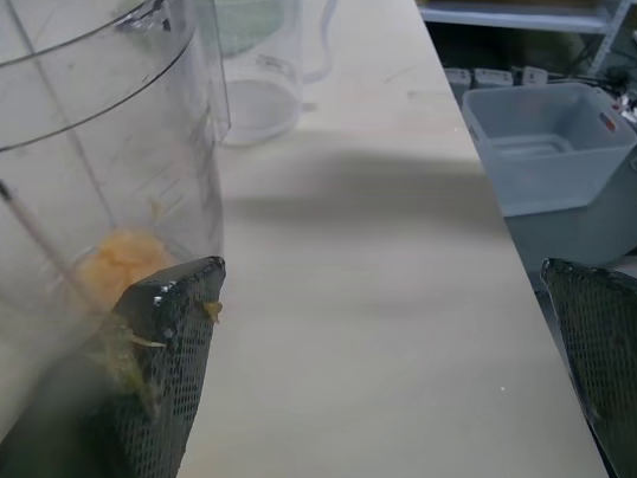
is the surface at (x=512, y=281) behind the surface at (x=154, y=340) depth-wise
a. Yes
b. No

a

Let me check the distance from the surface at (x=154, y=340) to the surface at (x=579, y=204).
a. 417.9 cm
b. 101.4 cm
c. 205.9 cm
d. 50.0 cm

b

How far apart, point to point, are the surface at (x=319, y=257) and the surface at (x=609, y=117)?
a. 86.5 cm
b. 45.4 cm

a

The surface at (x=579, y=204) farther than the surface at (x=163, y=462) by?
a. 25.4 cm
b. 46.3 cm
c. 154.1 cm
d. 84.5 cm

d

How far is the surface at (x=622, y=118) from the surface at (x=163, y=462)?
a. 103.7 cm
b. 72.3 cm

a

